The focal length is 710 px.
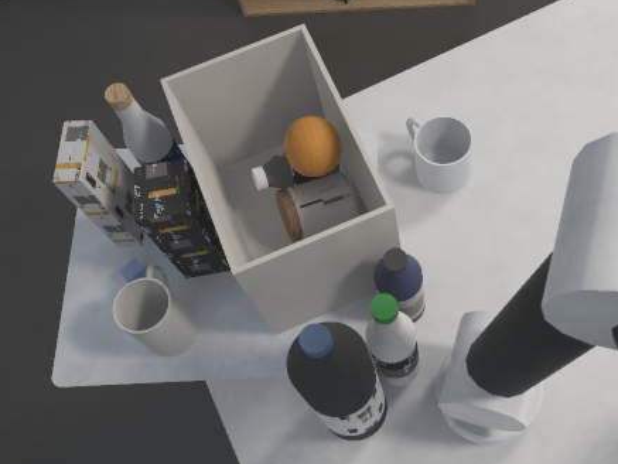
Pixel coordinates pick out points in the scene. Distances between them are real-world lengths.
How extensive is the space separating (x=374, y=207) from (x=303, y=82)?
0.218 metres

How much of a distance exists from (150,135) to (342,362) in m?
0.468

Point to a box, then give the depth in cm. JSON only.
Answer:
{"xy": [178, 218], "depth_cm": 92.4}

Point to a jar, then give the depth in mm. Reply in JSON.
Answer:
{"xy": [317, 205], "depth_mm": 995}

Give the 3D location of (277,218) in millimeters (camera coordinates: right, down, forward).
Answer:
(-45, -19, 1097)

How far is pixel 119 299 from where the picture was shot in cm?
96.8

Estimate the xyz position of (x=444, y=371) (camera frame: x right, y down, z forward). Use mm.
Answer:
(178, 183, 914)

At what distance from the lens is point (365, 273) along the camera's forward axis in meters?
0.950

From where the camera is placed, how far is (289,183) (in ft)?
3.237

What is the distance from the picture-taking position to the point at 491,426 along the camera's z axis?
0.837 m

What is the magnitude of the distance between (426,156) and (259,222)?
0.900 ft

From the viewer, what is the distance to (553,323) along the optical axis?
47.6 centimetres

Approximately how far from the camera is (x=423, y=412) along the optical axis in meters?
0.930

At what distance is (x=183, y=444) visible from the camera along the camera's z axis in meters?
1.601

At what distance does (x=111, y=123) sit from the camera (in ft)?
6.677
